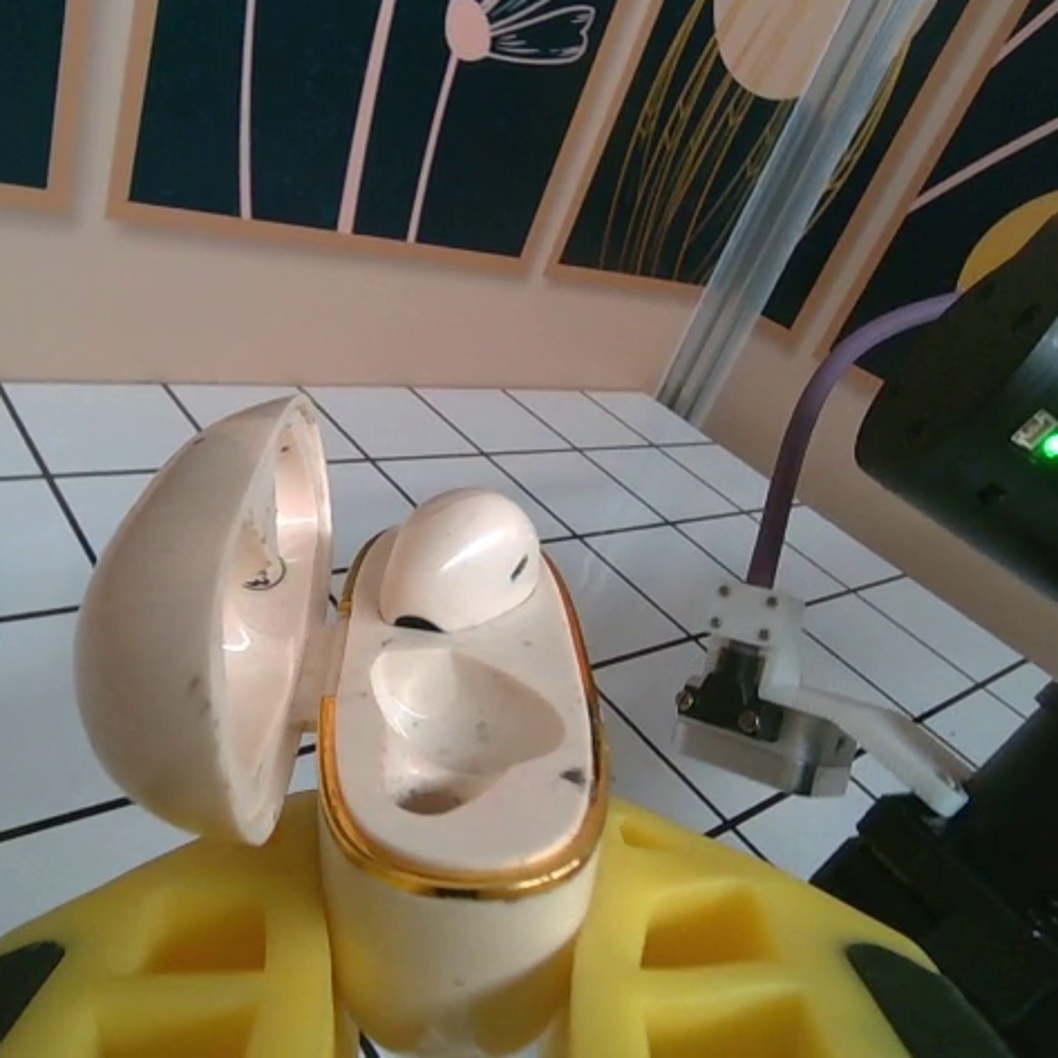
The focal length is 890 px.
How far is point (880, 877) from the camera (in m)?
0.191
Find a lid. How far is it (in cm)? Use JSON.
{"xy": [206, 600], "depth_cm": 5.8}
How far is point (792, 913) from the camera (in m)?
0.066
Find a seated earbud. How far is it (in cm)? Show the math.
Pixel: (464, 564)
Edge pixels: (388, 561), (540, 561)
Size in the image = 540 - 388 = 152 px
True size: about 1.5 cm
Depth = focal length * true size / size in the image = 890 * 1.5 / 152 = 8.8 cm
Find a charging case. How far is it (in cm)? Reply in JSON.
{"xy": [459, 739], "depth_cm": 7.2}
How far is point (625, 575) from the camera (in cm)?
54.4
